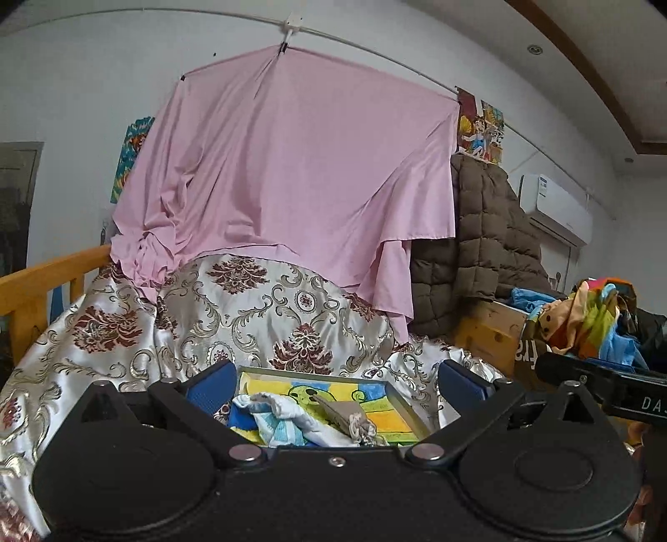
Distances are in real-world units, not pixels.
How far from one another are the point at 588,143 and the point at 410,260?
243.1 centimetres

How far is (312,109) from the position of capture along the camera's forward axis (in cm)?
115.6

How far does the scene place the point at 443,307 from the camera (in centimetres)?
98.5

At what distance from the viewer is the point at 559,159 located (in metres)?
1.749

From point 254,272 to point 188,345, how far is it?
30.9 centimetres

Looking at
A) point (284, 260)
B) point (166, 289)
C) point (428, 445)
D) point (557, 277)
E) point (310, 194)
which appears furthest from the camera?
point (557, 277)

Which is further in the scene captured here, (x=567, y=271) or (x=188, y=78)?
(x=567, y=271)

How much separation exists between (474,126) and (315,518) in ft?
5.962

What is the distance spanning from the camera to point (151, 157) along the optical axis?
3.192ft

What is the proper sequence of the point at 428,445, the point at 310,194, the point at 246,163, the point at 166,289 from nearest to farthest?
the point at 428,445
the point at 166,289
the point at 246,163
the point at 310,194

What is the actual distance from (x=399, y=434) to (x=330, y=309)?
15.30 inches

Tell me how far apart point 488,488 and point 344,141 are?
1341mm

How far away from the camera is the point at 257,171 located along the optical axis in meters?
1.106

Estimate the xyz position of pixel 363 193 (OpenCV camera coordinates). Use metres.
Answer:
(0.109, -0.394, 1.267)

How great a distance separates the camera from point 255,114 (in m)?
1.084

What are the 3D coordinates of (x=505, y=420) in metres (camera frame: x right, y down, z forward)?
(0.045, 0.036, 0.070)

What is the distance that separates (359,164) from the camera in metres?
1.244

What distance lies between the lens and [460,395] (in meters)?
0.115

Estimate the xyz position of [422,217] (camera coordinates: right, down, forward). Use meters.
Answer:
(0.288, -0.237, 1.016)

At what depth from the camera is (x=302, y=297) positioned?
0.859 m

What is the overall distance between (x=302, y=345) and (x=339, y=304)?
171 mm

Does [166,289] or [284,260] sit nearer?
[166,289]
